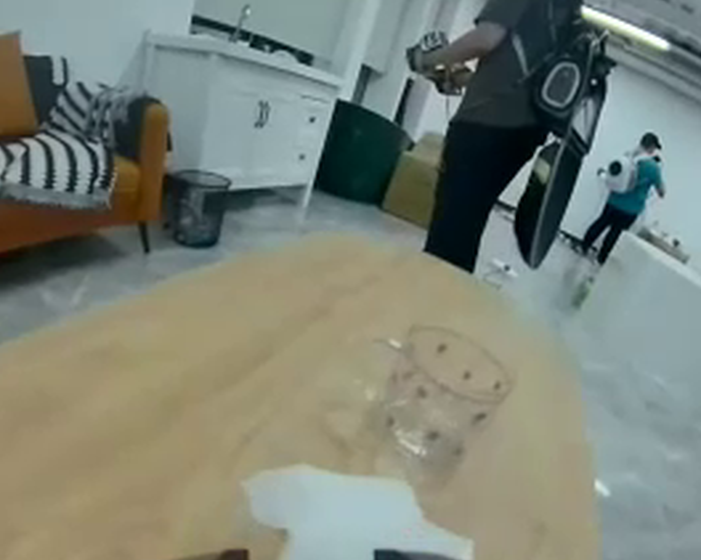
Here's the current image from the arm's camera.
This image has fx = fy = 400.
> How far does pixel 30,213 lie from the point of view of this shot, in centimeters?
Pixel 30,213 sits about 89.4 centimeters away.
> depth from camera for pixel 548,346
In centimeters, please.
It's 58.7 centimeters away.
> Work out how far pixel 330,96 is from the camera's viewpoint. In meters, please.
Depth: 2.286 meters.
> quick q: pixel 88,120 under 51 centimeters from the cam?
nope
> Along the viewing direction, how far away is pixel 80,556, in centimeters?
Somewhere near 15.0 centimeters.
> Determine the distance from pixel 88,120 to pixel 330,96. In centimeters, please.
Somewhere around 140.9 centimeters.
